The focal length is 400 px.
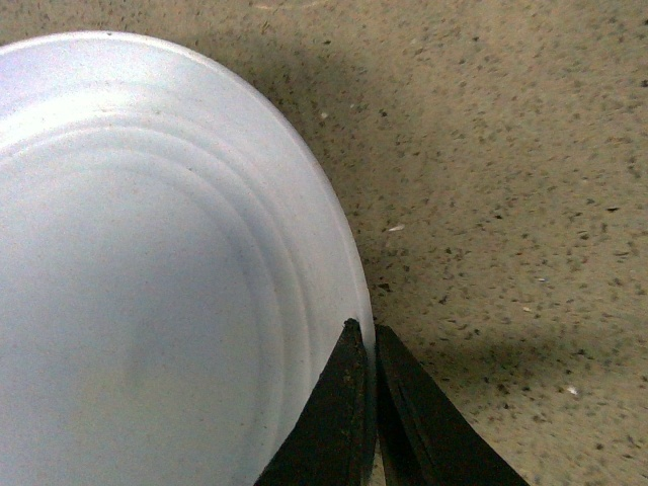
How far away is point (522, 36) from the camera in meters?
0.16

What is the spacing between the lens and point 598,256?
0.434 ft

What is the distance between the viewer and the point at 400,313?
5.32 inches

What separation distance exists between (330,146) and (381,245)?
0.143 ft

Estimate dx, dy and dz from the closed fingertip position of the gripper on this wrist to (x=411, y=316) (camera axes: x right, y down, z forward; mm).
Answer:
(21, 0, 34)

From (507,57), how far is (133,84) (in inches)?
5.50

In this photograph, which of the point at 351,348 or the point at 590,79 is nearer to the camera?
the point at 351,348

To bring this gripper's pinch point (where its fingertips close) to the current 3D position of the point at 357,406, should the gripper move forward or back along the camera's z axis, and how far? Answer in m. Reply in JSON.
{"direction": "back", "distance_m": 0.028}

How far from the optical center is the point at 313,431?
6.6 cm

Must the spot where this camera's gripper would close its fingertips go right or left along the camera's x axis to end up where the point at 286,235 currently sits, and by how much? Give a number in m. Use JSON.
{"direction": "left", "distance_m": 0.020}

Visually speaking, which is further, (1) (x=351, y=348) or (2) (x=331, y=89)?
(2) (x=331, y=89)

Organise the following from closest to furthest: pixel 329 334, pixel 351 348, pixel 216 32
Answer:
1. pixel 351 348
2. pixel 329 334
3. pixel 216 32

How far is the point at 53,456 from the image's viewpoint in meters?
0.12

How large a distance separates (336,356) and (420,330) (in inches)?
2.21

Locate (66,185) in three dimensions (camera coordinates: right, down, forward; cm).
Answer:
(-9.6, -2.3, 14.9)

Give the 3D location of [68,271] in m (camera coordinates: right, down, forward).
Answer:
(-0.089, 0.008, 0.138)

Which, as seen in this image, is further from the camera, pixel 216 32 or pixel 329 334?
pixel 216 32

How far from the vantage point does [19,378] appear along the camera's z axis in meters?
0.13

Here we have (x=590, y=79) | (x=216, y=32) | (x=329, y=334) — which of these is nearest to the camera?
(x=329, y=334)

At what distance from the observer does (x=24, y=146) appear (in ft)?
0.50

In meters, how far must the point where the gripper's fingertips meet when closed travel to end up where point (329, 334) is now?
0.02

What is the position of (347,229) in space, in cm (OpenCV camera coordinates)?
(0.6, -0.4, 9.5)

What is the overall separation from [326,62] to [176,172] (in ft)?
0.25

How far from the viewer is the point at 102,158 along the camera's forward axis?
14.9cm

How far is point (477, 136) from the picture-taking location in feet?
0.49

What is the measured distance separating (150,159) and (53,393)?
3.31 inches

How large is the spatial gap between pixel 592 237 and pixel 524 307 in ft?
0.11
